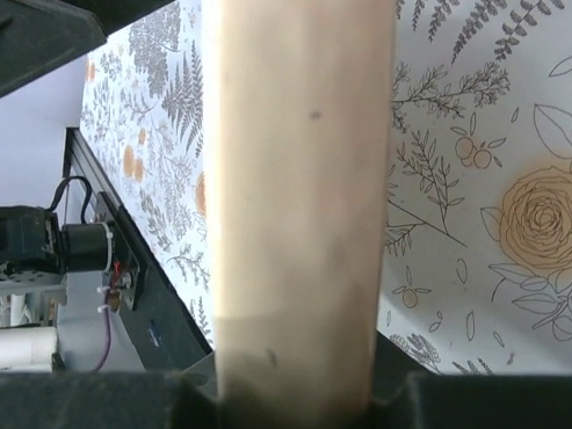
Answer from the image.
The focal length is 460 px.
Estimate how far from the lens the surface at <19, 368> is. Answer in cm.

92.8 cm

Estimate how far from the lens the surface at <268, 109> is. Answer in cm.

5.0 cm

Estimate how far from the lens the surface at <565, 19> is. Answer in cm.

16.4 cm

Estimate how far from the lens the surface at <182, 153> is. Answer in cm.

44.2 cm

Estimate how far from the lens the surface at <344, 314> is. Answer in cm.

5.5 cm

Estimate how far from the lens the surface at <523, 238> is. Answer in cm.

17.5 cm

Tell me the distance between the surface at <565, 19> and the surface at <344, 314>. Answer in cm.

16.8 cm

